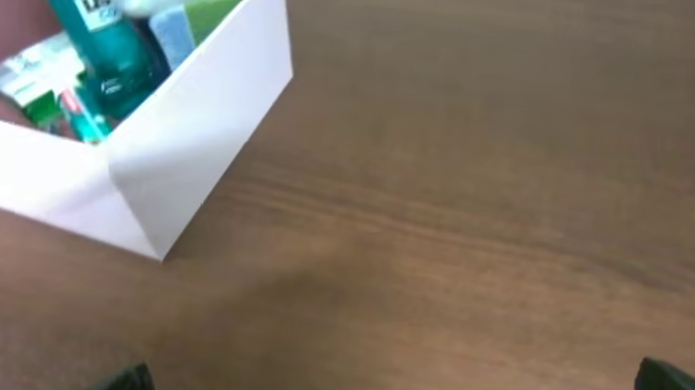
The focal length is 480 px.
Q: depth from camera for pixel x=460, y=193
A: 32.4 centimetres.
Q: Given pixel x=615, y=253 and pixel x=269, y=374, return the one closer to the camera.
A: Pixel x=269, y=374.
Q: What is the distance between the camera and pixel x=85, y=322?
A: 26.4 centimetres.
Q: What distance separates pixel x=60, y=149 from the camera?
A: 22.7 centimetres.
